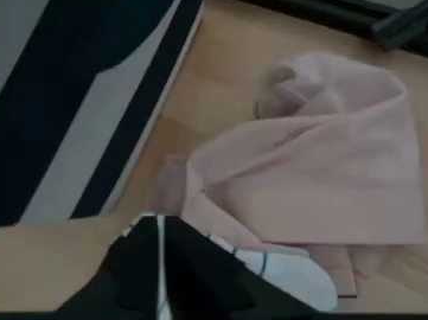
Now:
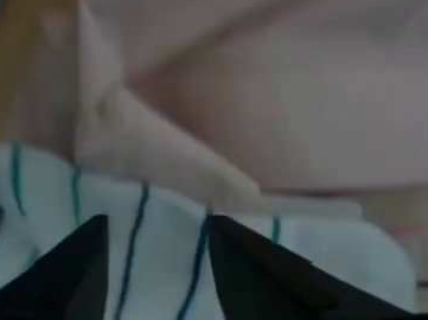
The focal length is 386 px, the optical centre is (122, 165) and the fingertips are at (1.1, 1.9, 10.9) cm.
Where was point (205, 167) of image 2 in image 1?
[235, 229]
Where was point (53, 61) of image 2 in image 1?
[171, 179]
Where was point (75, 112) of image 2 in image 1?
[180, 201]
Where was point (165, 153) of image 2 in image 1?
[217, 222]
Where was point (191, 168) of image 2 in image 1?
[228, 229]
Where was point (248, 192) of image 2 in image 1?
[254, 241]
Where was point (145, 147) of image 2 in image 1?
[208, 219]
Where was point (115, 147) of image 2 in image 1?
[195, 217]
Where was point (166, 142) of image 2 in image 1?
[218, 217]
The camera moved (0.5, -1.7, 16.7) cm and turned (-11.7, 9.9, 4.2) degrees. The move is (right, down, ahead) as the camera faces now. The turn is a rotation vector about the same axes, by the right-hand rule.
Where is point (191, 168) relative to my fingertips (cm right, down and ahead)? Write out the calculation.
Same point in image 1: (228, 229)
Lens distortion: small
Without the rotation = (228, 229) rotated by (11.7, -9.9, -4.2) degrees = (159, 144)
Disparity in x = 159 - 191 = -32 px
Pixels from centre = 159 - 122 = 37 px
Depth = (focal length × move right - pixels from centre × move ahead) / disparity = (386 × 0.5 - 37 × 16.7) / (-32) = (193 - 617.9) / (-32) = -424.9 / (-32) = 13.3 cm
Right of the camera = (x - centre x) × depth / focal length = (191 - 122) × 13.3 / 386 = 2.4 cm
Down from the camera = (y - centre y) × depth / focal length = (168 - 165) × 13.3 / 386 = 0.1 cm
Offset = (right, down, depth) - fingertips = (2.4, 0.1, 13.3) - (1.1, 1.9, 10.9) = (1.3, -1.8, 2.4) cm
Between the fingers? no
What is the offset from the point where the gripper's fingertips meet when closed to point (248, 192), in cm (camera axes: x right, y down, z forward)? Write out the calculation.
Same point in image 1: (254, 241)
Lens distortion: small
Without the rotation = (254, 241) rotated by (11.7, -9.9, -4.2) degrees = (183, 153)
Disparity in x = 183 - 248 = -65 px
Pixels from centre = 183 - 122 = 61 px
Depth = (focal length × move right - pixels from centre × move ahead) / disparity = (386 × 0.5 - 61 × 16.7) / (-65) = (193 - 1018.7) / (-65) = -825.7 / (-65) = 12.7 cm
Right of the camera = (x - centre x) × depth / focal length = (248 - 122) × 12.7 / 386 = 4.1 cm
Down from the camera = (y - centre y) × depth / focal length = (192 - 165) × 12.7 / 386 = 0.9 cm
Offset = (right, down, depth) - fingertips = (4.1, 0.9, 12.7) - (1.1, 1.9, 10.9) = (3.0, -1.0, 1.8) cm
Between the fingers? no
